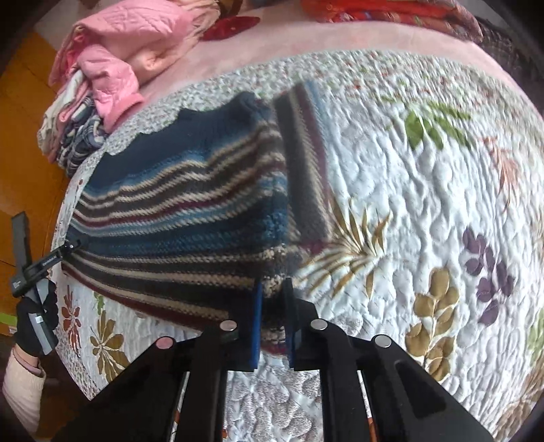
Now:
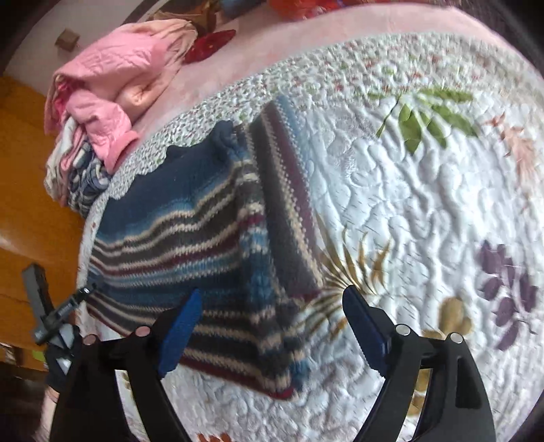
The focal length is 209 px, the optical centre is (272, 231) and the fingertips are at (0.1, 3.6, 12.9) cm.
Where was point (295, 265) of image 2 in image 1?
[311, 212]
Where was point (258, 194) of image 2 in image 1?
[281, 148]
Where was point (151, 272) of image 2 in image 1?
[146, 221]
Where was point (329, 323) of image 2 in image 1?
[332, 280]
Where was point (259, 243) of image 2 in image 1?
[282, 185]
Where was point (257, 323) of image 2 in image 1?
[270, 258]
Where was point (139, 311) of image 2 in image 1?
[122, 263]
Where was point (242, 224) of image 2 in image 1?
[264, 168]
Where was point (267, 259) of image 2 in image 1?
[287, 201]
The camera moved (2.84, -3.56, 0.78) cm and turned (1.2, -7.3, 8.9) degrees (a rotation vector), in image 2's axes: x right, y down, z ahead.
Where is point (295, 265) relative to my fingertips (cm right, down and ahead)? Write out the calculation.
In image 1: (311, 212)
Lens distortion: small
Without the rotation = (311, 212) rotated by (-1.2, 7.3, -8.9) degrees = (336, 208)
Shift in y = 208 - 265 = -57 px
Pixels from centre = 208 - 231 = -23 px
Depth = (focal length · move down - pixels from centre · move ahead) / shift = (209 · (-3.56) - (-23) · 0.78) / (-57) = (-744.04 - (-17.94)) / (-57) = -726.1 / (-57) = 12.7 cm
Right of the camera = (x - centre x) · depth / focal length = (295 - 272) · 12.7 / 209 = 1.4 cm
Down from the camera = (y - centre y) · depth / focal length = (265 - 231) · 12.7 / 209 = 2.1 cm
Offset = (right, down, depth) - fingertips = (1.4, 2.1, 12.7) - (0.1, 3.6, 12.9) = (1.3, -1.5, -0.2) cm
Is that point where the fingertips would close? maybe
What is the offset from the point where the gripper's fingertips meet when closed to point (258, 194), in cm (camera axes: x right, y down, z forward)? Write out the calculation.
In image 1: (281, 148)
Lens distortion: too large to triangulate
Depth by eye ≈ 15.8 cm
Right of the camera = (x - centre x) · depth / focal length = (258 - 272) · 15.8 / 209 = -1.1 cm
Down from the camera = (y - centre y) · depth / focal length = (194 - 231) · 15.8 / 209 = -2.8 cm
Offset = (right, down, depth) - fingertips = (-1.1, -2.8, 15.8) - (0.1, 3.6, 12.9) = (-1.2, -6.4, 2.9) cm
Is that point where the fingertips would close? no
